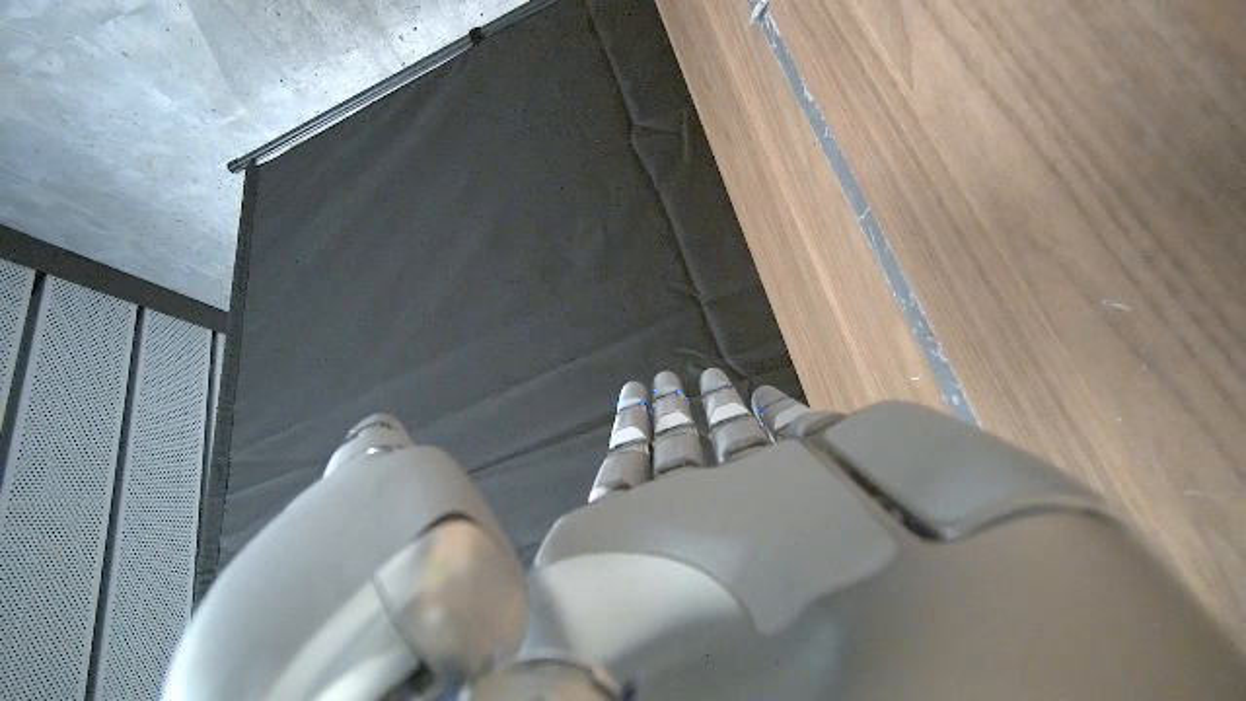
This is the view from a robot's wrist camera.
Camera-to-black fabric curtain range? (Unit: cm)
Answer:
~67 cm
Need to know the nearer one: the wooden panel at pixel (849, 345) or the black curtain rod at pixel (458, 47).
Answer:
the wooden panel
